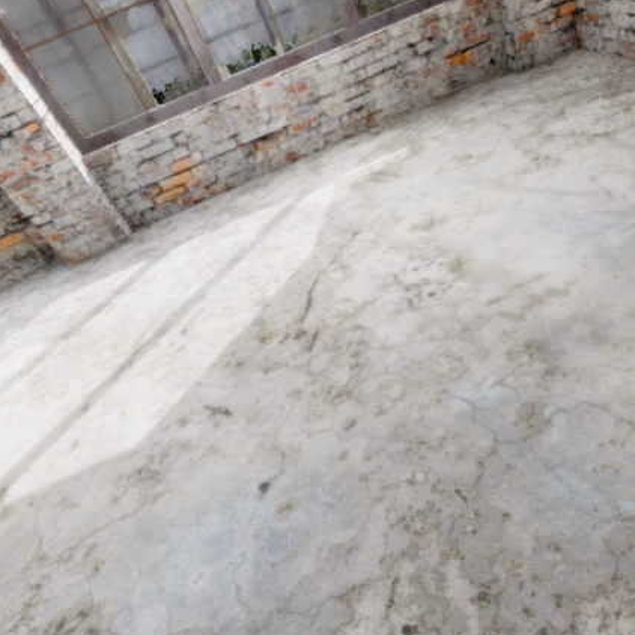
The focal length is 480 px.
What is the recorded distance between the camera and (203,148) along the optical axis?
470 cm

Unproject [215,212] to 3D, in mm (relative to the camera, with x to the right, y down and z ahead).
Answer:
(-864, -892, 4604)

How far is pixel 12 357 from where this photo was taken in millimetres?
3804

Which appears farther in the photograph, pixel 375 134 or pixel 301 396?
pixel 375 134

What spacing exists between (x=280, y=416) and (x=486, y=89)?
3.88m

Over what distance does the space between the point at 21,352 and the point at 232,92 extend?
2727 mm

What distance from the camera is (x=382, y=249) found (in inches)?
122

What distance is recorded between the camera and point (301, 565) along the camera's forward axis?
64.2 inches

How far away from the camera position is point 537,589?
4.15 feet

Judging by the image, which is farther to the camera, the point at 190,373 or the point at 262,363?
the point at 190,373

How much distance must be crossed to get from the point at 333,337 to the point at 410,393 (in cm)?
64

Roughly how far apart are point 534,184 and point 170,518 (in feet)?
9.16

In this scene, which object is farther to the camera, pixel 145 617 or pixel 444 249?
pixel 444 249

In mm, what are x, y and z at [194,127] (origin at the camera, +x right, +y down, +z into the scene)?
(-1015, -1603, 4605)

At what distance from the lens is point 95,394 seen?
9.85ft

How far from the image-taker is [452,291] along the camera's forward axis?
251cm

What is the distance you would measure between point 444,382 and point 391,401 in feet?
0.80

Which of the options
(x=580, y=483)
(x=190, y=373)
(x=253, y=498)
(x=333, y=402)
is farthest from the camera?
(x=190, y=373)

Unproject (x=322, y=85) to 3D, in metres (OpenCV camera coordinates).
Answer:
(0.09, -2.02, 4.60)

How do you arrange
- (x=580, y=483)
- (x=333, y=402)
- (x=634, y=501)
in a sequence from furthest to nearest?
1. (x=333, y=402)
2. (x=580, y=483)
3. (x=634, y=501)

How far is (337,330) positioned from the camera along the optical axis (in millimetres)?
2612

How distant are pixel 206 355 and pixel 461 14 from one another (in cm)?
381

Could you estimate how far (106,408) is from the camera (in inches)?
112
